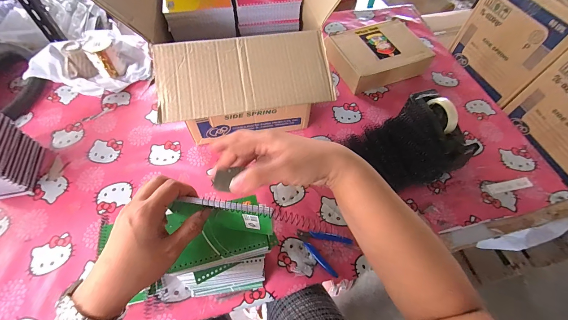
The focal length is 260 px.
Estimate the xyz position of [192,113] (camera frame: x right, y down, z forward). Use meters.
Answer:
(-0.149, -0.075, 0.417)

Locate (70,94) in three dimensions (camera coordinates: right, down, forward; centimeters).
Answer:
(-63.1, -19.3, 75.9)

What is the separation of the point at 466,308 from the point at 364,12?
102.7 cm

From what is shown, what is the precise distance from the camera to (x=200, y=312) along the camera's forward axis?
0.49 metres

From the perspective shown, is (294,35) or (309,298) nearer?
(294,35)

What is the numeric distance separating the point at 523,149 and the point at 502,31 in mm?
329

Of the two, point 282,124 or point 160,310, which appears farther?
point 282,124

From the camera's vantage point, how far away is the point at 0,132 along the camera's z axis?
55.8cm

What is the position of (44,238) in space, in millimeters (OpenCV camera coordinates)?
(-513, 169, 551)

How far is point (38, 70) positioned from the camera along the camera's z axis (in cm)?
76.2

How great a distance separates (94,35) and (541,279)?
74.90 inches

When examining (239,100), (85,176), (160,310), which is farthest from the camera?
(85,176)

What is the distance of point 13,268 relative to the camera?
520 millimetres

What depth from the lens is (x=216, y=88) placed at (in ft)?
1.41

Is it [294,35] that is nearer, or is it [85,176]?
[294,35]

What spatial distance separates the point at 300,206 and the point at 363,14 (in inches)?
31.93

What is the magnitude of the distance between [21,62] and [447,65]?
136.1 centimetres

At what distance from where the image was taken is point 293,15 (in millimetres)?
548

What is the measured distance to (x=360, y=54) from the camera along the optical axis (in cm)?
75.6

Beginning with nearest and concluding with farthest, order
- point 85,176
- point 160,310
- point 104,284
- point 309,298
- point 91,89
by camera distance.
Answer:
point 104,284 → point 160,310 → point 309,298 → point 85,176 → point 91,89

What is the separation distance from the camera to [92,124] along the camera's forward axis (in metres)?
0.71

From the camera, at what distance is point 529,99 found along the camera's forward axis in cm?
67.6

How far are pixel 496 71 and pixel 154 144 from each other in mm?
992
